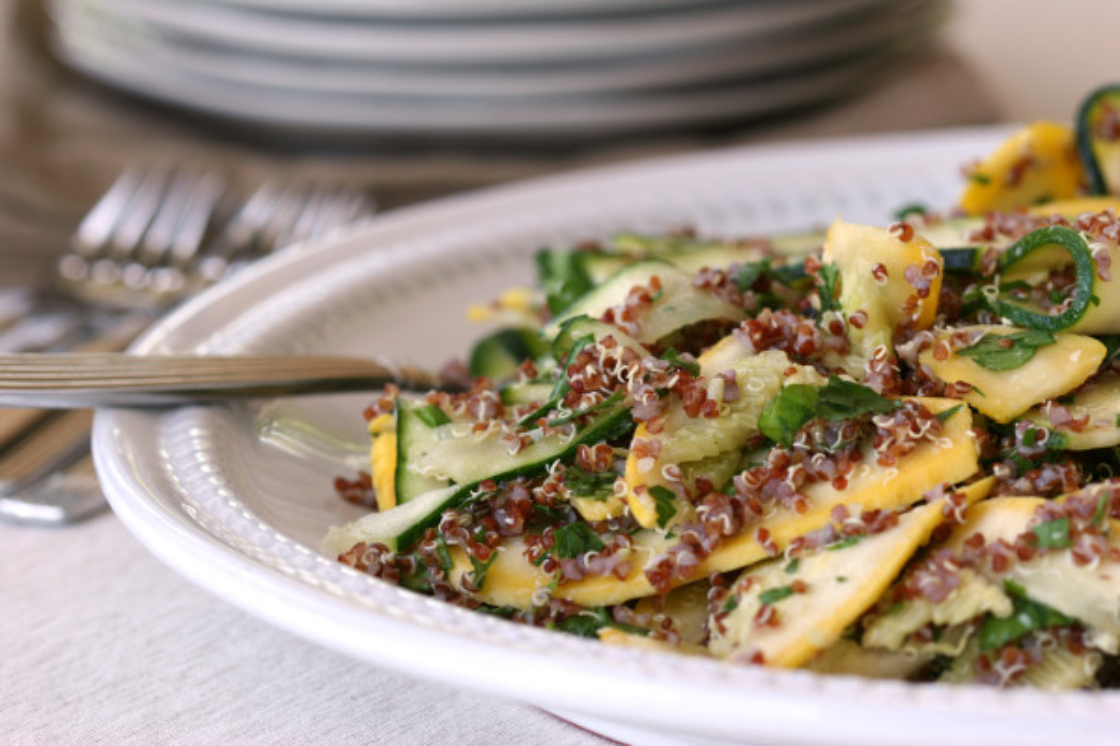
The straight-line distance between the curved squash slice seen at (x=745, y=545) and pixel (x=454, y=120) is 32 centimetres.
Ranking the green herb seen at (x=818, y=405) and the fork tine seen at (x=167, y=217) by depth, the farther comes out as the fork tine.
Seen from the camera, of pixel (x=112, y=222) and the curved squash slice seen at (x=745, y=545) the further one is pixel (x=112, y=222).
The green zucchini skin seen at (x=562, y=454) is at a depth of 33 centimetres.
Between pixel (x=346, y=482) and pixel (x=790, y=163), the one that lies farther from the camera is pixel (x=790, y=163).
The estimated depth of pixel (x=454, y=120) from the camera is 61 centimetres.
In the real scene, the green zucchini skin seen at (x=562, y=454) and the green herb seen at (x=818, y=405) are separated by 4 centimetres, point to point.
